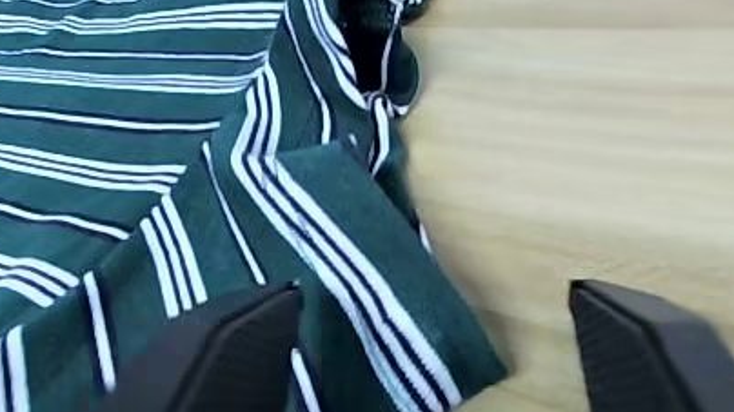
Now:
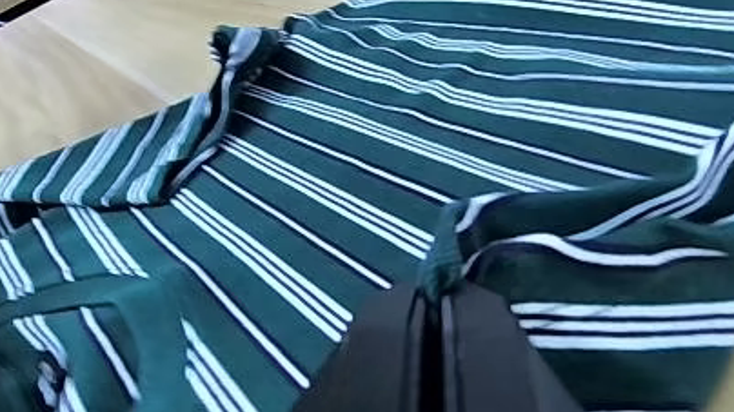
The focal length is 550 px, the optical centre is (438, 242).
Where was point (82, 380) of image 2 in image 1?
out of view
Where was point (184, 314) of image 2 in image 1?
out of view
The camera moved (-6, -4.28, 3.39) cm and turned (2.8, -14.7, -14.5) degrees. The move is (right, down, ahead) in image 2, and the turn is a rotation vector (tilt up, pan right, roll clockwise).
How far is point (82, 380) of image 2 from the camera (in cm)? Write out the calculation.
In image 1: out of view, so can't triangulate
Estimated depth ≈ 15.5 cm
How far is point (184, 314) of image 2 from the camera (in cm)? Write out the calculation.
In image 1: out of view, so can't triangulate
Estimated depth ≈ 17.6 cm
